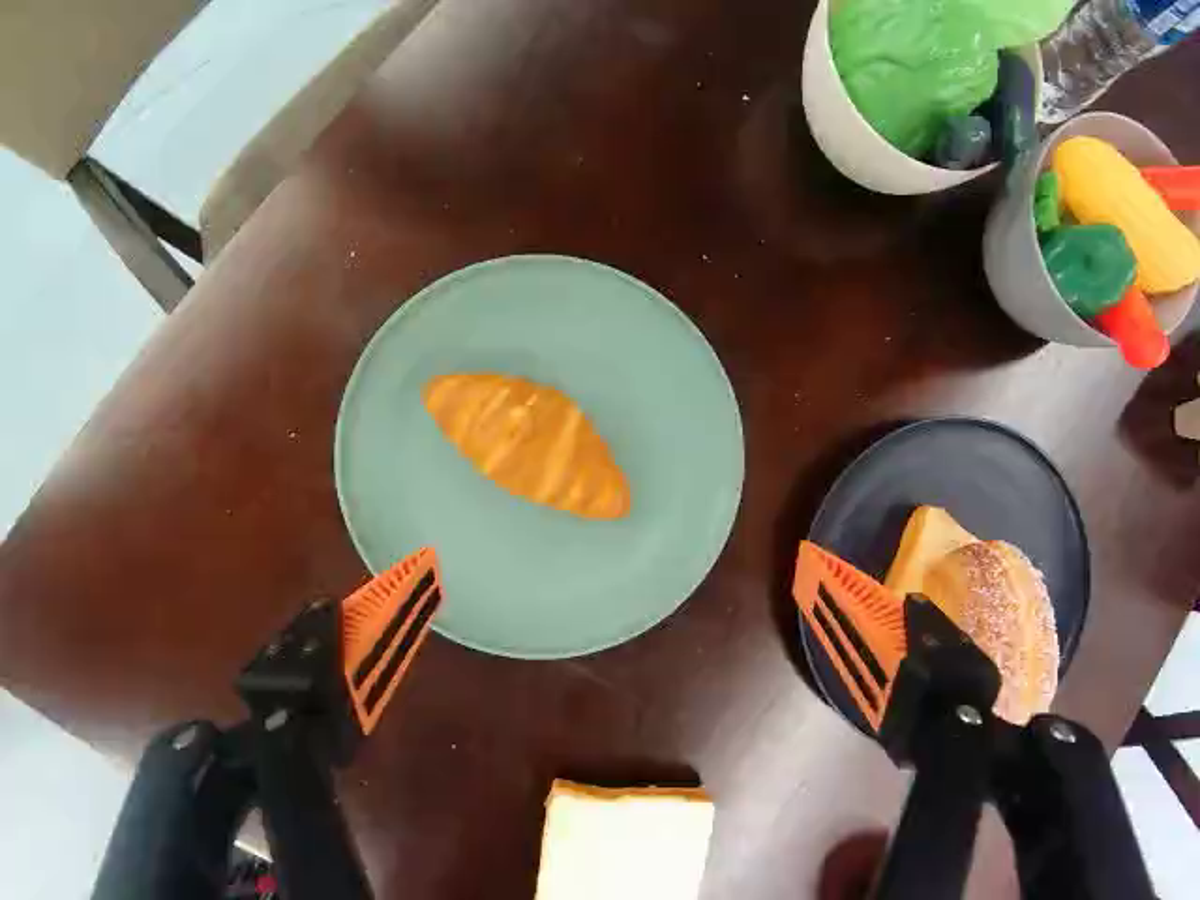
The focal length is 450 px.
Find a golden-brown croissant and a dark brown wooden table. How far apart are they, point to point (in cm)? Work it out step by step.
Golden-brown croissant: pixel (529, 447), depth ≈ 25.7 cm
Dark brown wooden table: pixel (224, 432), depth ≈ 27.4 cm
Offset across the image ≈ 19.5 cm
Depth offset = 27.4 - 25.7 = 1.7 cm
Straight-line distance = √(offset across the image² + depth offset²) = √(19.5² + 1.7²) = 19.6 cm
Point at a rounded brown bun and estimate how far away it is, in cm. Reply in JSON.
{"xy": [1005, 619], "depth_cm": 27.2}
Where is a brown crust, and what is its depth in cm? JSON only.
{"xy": [623, 854], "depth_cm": 29.3}
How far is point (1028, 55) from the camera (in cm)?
27.6
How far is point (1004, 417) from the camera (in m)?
0.36
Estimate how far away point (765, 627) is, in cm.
32.9
